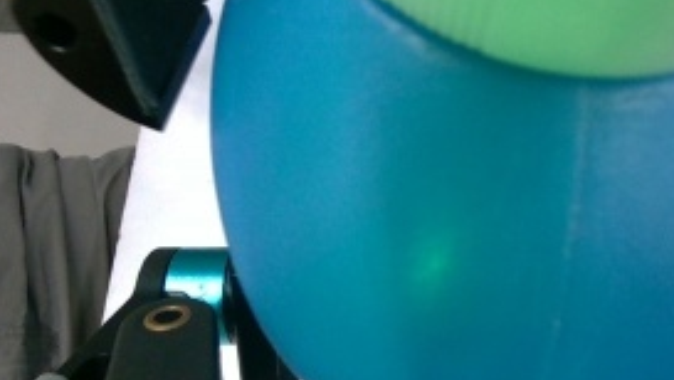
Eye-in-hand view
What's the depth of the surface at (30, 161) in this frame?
Around 460 mm.
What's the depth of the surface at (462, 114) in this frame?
Around 45 mm.
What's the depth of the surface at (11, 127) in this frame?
Around 1246 mm.
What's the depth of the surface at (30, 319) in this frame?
Around 393 mm.
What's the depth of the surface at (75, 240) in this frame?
Around 434 mm.
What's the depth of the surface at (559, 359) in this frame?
Around 49 mm.
